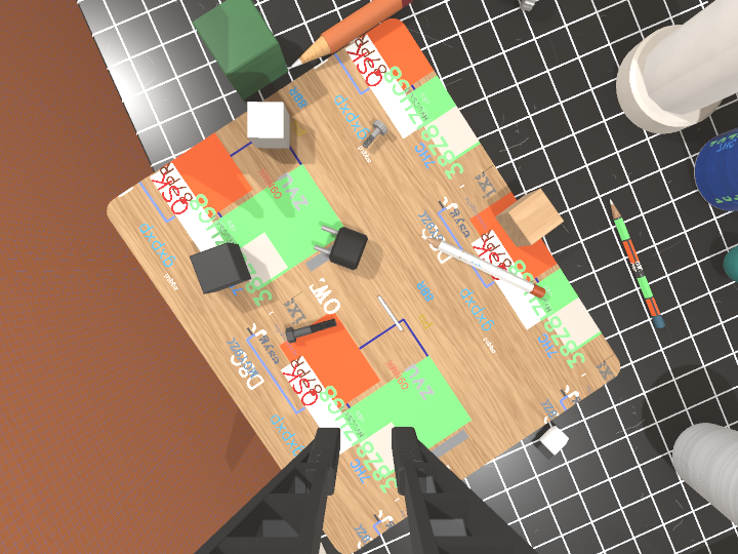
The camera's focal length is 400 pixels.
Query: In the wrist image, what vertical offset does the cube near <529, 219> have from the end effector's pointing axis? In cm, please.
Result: up: 9.8 centimetres
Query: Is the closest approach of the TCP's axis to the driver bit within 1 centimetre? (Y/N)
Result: N
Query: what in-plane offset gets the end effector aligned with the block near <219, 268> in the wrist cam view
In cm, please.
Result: left: 12.2 centimetres, then up: 5.7 centimetres
